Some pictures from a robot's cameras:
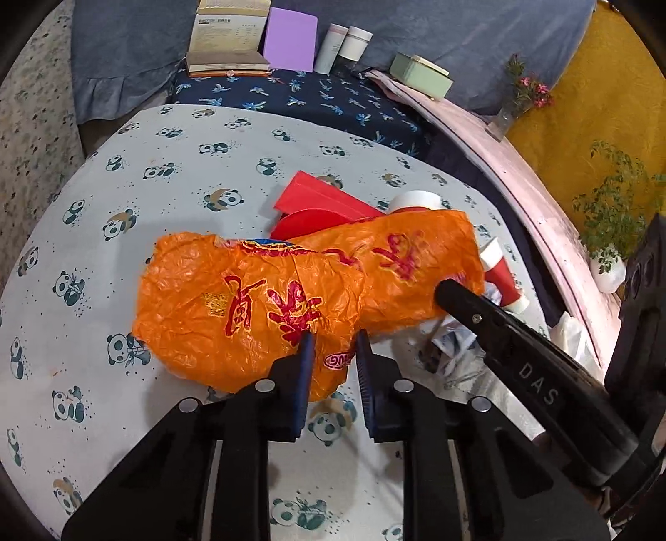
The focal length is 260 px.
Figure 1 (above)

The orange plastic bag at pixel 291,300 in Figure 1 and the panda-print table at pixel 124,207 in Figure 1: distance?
approximately 7.5 inches
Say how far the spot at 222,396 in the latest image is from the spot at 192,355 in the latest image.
approximately 1.7 inches
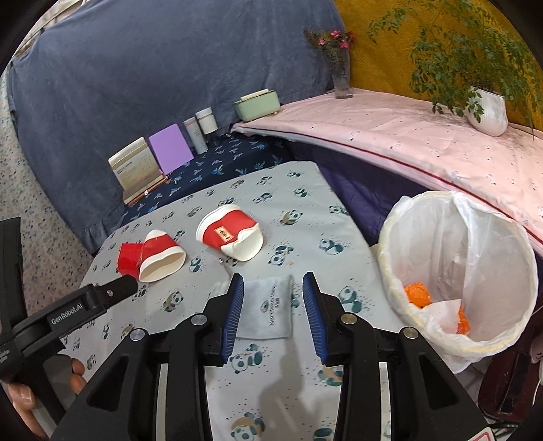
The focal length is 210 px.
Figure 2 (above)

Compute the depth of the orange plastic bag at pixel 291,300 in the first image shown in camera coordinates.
approximately 4.9 inches
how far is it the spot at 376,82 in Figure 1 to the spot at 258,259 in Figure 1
approximately 35.8 inches
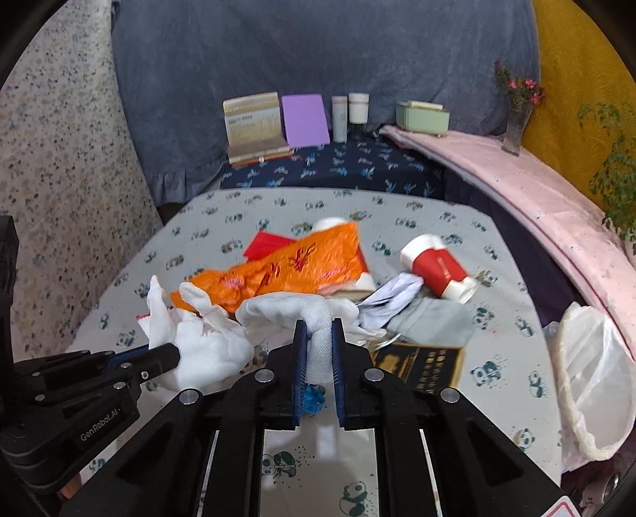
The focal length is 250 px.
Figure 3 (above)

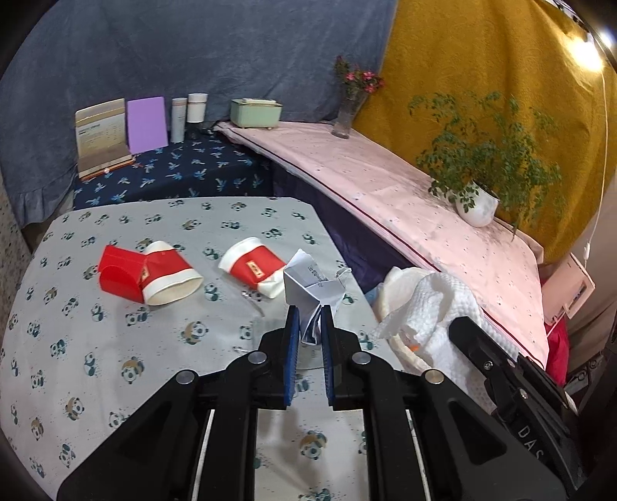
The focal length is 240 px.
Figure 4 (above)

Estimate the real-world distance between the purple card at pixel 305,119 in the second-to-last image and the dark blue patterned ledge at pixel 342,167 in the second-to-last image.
approximately 12.9 inches
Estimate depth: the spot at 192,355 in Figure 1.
approximately 4.1 inches
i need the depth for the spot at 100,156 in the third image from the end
approximately 27.3 inches
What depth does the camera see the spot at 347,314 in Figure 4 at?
approximately 13.7 inches
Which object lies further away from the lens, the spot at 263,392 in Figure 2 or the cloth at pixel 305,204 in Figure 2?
the cloth at pixel 305,204 in Figure 2
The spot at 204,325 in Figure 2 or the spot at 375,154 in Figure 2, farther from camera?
the spot at 375,154 in Figure 2
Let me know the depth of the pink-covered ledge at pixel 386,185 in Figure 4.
approximately 28.3 inches
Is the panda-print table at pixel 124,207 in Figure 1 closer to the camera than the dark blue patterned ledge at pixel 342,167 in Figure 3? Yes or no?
yes
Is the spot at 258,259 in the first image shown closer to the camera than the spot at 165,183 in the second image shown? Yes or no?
yes
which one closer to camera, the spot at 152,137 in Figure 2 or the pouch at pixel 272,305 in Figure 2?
the pouch at pixel 272,305 in Figure 2
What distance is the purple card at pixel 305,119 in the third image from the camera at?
approximately 32.4 inches
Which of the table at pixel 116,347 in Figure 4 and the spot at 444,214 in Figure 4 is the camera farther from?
the spot at 444,214 in Figure 4
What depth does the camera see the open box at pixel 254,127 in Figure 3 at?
approximately 31.1 inches
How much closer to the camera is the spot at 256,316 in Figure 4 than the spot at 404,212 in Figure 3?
4.2 inches
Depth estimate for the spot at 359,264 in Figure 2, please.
approximately 8.9 inches
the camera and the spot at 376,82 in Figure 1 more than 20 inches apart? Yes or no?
yes
